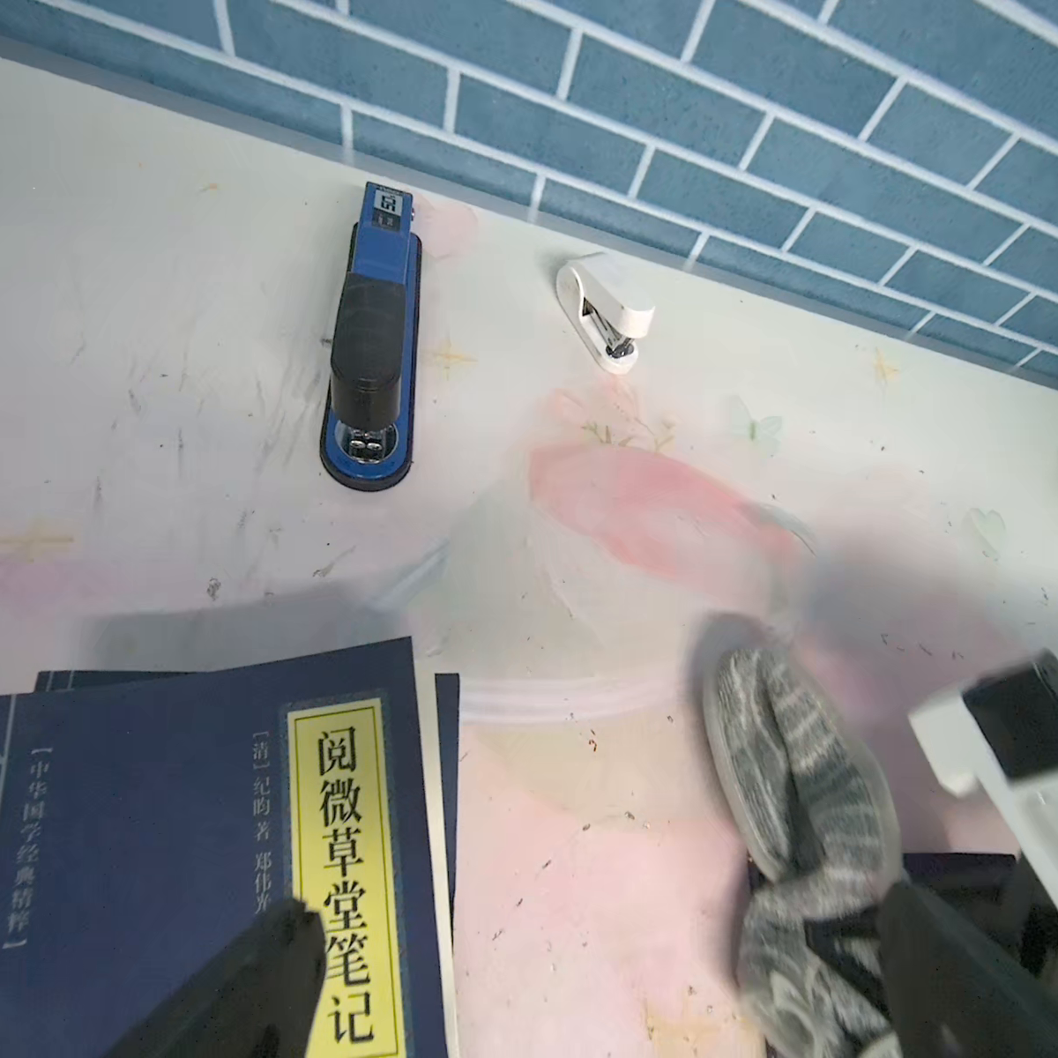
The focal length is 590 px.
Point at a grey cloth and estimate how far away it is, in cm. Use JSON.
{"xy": [804, 784], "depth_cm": 27.3}
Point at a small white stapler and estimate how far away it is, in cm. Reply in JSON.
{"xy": [610, 306], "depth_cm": 33.0}
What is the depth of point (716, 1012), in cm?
25.0
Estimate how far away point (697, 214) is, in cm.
42.0
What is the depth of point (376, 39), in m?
0.33
